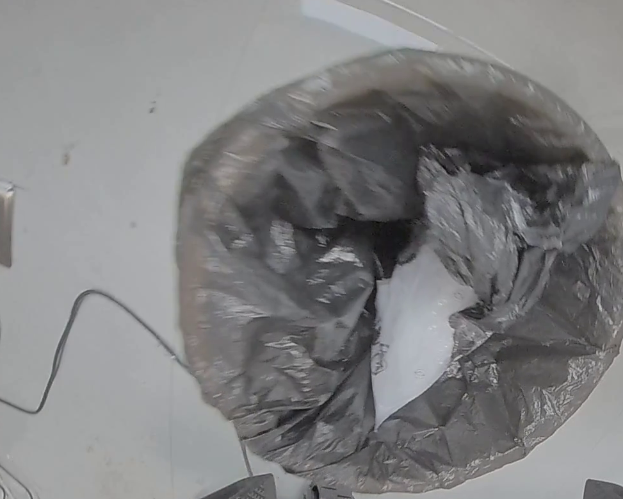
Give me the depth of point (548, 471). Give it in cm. Maybe 44.8 cm.
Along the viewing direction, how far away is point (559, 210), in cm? Depth: 11.1 cm.
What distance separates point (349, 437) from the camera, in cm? 16.5 cm, roughly.
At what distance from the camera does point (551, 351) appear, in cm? Around 15.7 cm.
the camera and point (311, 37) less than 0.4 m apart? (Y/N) Y.
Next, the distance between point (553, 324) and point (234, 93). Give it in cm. roughly 36.5 cm
